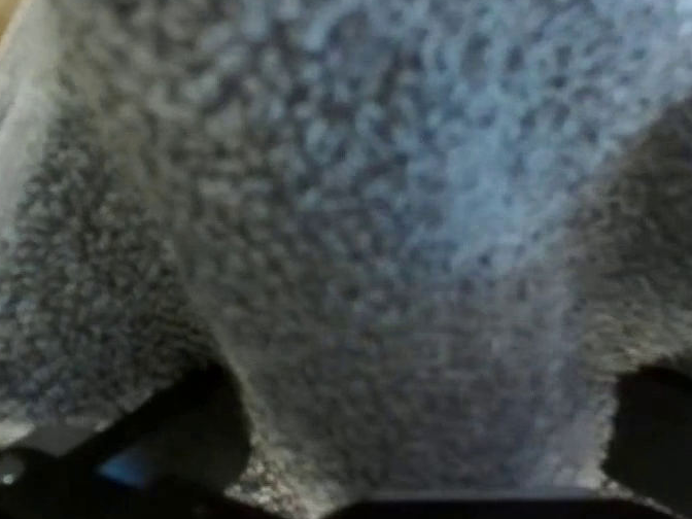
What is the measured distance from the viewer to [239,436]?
13.2cm

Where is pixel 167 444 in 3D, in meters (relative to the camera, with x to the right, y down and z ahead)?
(-0.026, 0.027, 0.110)

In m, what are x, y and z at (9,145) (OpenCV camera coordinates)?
(-0.053, -0.018, 0.115)

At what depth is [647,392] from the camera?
14.3 centimetres

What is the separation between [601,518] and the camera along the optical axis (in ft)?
0.325

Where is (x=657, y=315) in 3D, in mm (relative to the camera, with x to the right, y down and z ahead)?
(52, 9, 132)

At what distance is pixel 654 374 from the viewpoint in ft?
0.471

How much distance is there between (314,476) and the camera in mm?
138

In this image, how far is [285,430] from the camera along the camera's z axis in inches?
5.24

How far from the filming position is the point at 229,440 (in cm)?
13.0

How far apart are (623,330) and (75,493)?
0.093m

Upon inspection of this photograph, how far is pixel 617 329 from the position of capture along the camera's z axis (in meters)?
0.135

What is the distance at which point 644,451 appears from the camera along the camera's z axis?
13.5 cm
